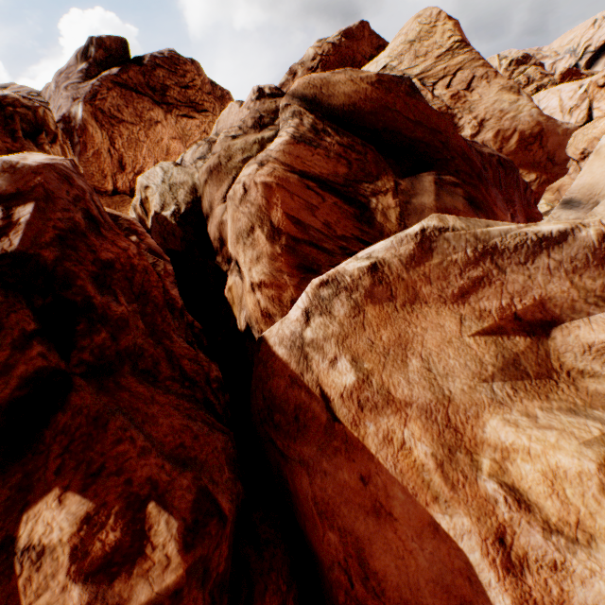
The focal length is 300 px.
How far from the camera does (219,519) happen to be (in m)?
3.08

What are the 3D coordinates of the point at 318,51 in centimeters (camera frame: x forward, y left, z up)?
(5178, -267, 4296)

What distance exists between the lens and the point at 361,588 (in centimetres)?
391

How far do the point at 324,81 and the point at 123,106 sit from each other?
25.3 m

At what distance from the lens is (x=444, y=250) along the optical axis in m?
4.31

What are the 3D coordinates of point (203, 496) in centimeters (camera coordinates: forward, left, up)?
(319, 104, -205)

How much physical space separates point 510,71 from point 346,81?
3513 inches

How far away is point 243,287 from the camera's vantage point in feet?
28.4

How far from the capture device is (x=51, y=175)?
401cm

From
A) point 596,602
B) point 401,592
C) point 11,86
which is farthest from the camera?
point 11,86

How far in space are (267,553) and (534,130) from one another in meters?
38.2

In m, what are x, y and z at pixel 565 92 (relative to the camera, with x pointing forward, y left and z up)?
(54.19, -47.16, 37.68)

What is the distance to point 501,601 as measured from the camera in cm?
339

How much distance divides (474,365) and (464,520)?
188cm

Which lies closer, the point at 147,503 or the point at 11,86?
the point at 147,503

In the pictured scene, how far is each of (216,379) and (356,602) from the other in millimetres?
4129

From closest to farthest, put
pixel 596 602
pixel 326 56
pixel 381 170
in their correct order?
pixel 596 602
pixel 381 170
pixel 326 56

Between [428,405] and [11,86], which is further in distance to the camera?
[11,86]

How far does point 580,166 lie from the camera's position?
2172cm

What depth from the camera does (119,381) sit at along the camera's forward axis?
3.93m

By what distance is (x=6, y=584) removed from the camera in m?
2.42

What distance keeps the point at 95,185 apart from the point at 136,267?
2701 cm
